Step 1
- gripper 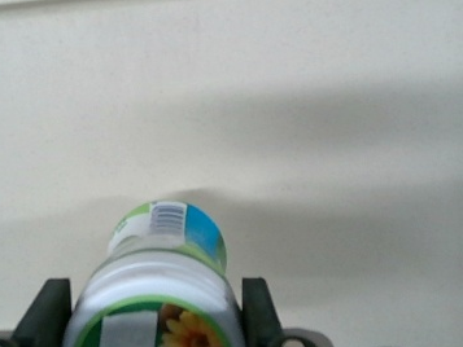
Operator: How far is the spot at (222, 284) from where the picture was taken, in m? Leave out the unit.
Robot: 0.155
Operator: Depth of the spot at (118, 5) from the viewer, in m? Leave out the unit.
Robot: 0.232
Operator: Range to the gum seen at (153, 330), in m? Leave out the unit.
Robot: 0.141
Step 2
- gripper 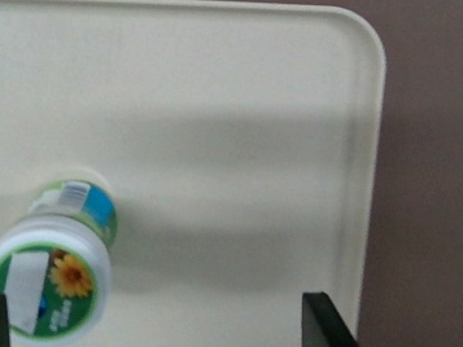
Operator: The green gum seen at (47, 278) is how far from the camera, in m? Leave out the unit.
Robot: 0.210
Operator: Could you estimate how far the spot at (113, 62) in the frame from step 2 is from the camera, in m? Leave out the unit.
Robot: 0.271
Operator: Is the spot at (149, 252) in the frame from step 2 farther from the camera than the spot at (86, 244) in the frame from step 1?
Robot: yes
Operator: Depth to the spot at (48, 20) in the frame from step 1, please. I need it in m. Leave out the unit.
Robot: 0.232
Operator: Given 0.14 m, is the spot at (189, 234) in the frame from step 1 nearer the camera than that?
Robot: no
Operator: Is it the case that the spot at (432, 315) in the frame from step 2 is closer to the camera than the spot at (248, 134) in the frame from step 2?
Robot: no
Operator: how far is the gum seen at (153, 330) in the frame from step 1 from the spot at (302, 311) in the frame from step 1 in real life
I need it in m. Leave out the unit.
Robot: 0.151
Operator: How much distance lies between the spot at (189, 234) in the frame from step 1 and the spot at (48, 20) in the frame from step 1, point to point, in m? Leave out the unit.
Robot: 0.130
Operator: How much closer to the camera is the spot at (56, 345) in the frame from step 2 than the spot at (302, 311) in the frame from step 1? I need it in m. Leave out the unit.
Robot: 0.059
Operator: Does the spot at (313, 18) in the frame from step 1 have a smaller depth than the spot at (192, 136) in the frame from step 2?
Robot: yes
